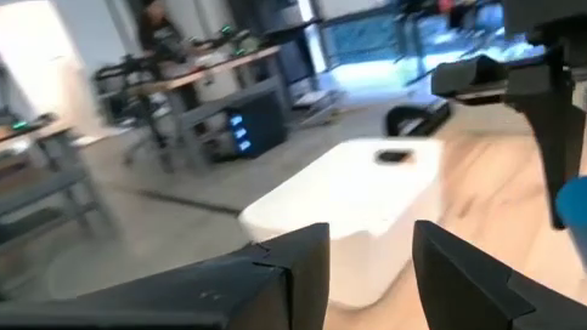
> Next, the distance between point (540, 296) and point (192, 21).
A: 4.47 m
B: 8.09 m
A
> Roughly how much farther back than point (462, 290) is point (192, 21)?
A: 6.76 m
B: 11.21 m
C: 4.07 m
C
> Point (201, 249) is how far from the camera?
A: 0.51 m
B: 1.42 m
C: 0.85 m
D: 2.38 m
D
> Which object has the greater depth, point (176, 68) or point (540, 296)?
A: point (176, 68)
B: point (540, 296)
A
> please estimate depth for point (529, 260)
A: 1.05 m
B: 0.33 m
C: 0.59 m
B
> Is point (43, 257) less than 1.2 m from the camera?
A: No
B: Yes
A
